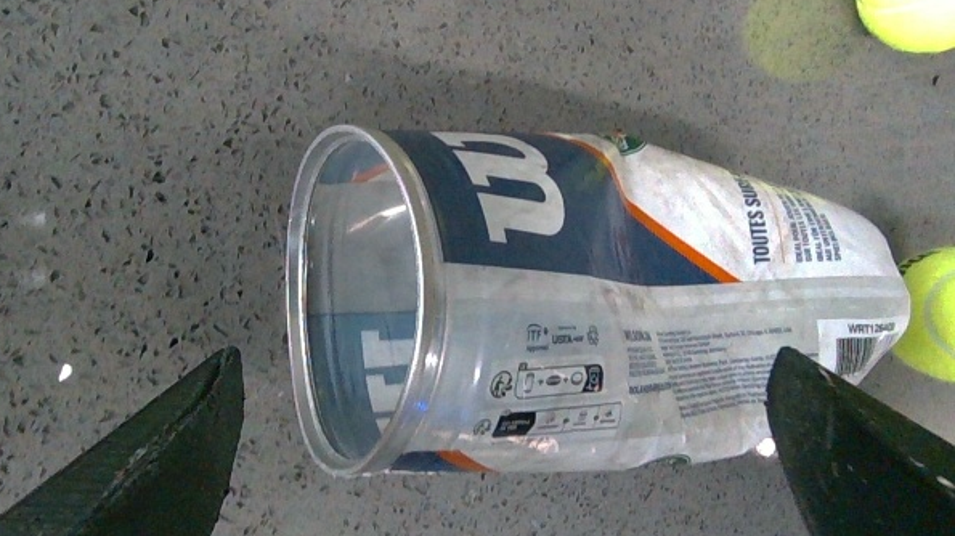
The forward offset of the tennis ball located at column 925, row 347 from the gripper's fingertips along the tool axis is 6.8 inches.
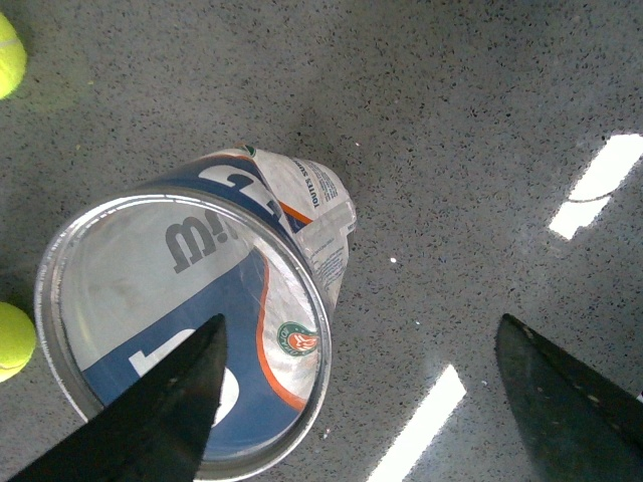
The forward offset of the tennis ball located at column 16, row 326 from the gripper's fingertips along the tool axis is 6.6 inches.
